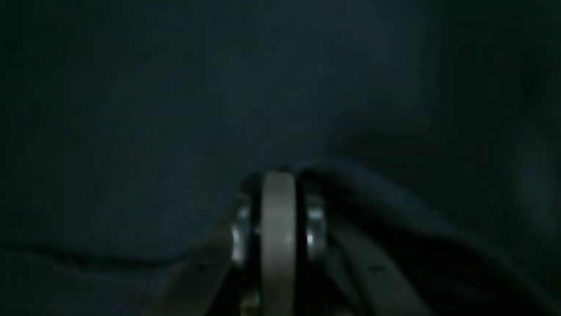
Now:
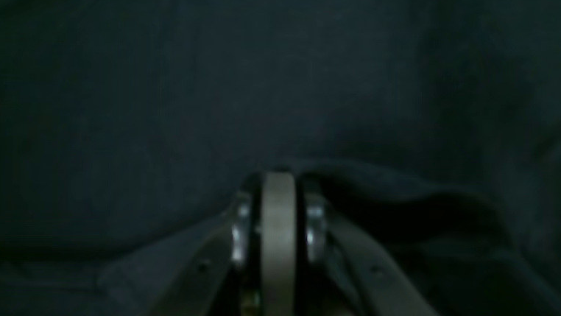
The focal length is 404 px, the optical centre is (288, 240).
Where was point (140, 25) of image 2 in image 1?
out of view
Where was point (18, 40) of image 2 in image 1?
out of view
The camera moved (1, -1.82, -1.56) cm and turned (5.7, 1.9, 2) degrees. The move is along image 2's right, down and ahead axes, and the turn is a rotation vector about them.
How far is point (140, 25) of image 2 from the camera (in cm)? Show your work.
Match in image 1: out of view, so can't triangulate
Depth: about 27.7 cm
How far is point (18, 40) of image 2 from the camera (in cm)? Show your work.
Match in image 1: out of view, so can't triangulate
Depth: about 33.1 cm
